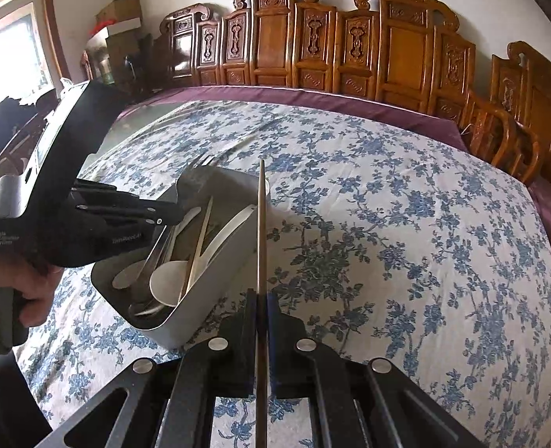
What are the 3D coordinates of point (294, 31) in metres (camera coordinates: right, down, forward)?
(0.117, -1.029, 0.980)

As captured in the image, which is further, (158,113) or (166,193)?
(158,113)

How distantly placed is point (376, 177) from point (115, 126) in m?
0.868

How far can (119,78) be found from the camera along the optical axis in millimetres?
1280

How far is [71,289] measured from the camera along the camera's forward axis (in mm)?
238

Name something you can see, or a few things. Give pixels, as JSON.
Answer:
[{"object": "brown wooden chopstick", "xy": [261, 224]}]

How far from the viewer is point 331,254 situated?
26.6 centimetres

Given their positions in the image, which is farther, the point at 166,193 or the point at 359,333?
the point at 166,193

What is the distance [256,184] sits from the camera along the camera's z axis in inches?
11.25

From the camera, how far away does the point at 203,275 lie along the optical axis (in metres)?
0.190

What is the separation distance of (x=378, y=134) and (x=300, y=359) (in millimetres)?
523

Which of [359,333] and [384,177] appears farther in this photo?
[384,177]

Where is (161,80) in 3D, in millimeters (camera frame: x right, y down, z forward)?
(-868, -1152, 1502)

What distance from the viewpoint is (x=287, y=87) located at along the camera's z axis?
115.5 cm

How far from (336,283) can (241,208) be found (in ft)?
0.506

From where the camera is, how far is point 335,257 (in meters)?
0.263

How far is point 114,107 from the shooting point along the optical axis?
9.7 cm

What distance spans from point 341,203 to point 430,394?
10.28 inches
